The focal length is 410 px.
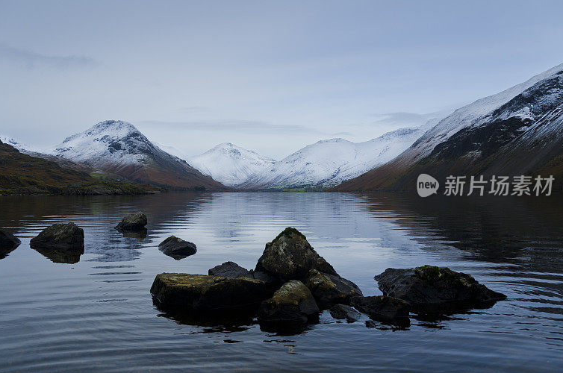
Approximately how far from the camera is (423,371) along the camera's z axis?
42.3 feet

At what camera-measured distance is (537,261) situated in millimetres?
30773

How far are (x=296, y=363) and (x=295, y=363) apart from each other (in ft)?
0.16

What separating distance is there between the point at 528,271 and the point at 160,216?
6438 cm

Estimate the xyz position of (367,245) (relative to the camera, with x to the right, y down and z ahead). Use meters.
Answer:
(8.62, 5.87, 40.85)

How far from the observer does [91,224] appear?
6020 cm

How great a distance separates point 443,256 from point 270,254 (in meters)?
16.4

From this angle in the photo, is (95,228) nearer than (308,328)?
No

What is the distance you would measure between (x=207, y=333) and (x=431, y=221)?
5543cm

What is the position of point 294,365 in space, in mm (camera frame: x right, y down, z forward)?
(428, 5882, 13400)

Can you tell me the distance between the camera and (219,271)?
1039 inches

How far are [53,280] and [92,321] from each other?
9.66m

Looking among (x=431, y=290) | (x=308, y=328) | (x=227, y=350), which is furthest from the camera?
(x=431, y=290)

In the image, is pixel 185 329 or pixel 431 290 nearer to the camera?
pixel 185 329

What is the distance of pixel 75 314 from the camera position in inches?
735

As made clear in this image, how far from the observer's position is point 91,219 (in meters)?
67.6

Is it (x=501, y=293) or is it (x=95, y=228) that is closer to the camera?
(x=501, y=293)

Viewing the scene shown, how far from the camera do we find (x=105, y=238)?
4481cm

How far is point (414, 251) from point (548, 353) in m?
22.7

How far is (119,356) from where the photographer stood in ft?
45.6

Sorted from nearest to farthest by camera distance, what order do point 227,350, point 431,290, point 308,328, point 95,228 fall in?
point 227,350
point 308,328
point 431,290
point 95,228

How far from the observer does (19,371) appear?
12625 millimetres

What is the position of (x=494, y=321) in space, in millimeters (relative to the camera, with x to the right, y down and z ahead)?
(9335, 5908, 17875)
